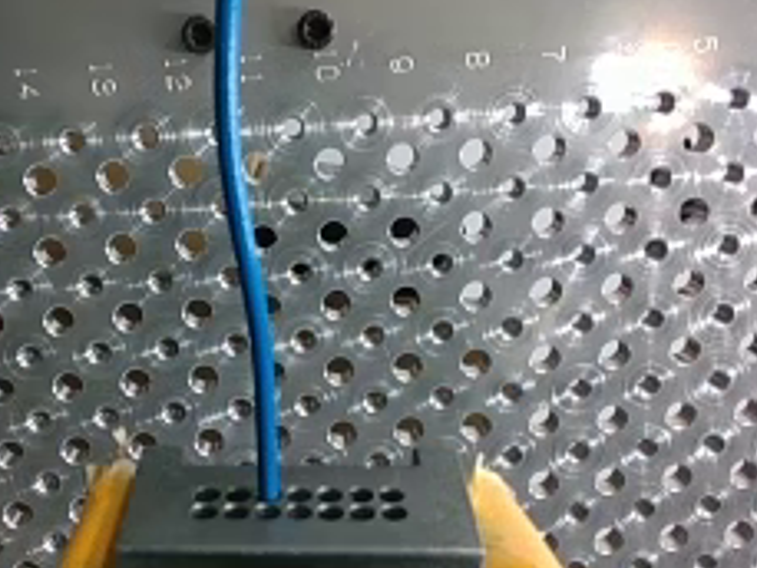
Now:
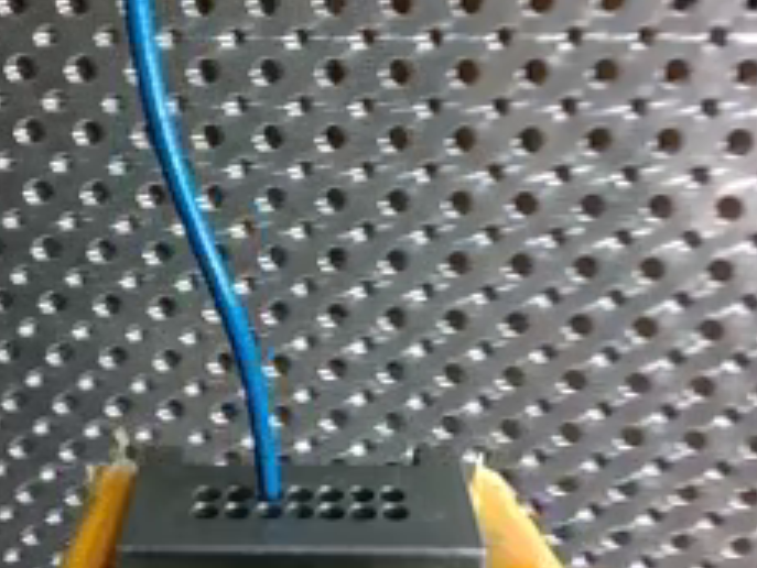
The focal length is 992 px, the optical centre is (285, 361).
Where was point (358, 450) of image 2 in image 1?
out of view
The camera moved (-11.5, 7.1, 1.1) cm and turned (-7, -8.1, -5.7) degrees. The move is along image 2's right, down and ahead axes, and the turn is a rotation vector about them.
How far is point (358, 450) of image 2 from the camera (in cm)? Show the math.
Same point in image 1: out of view, so can't triangulate
Depth ≈ 35.9 cm
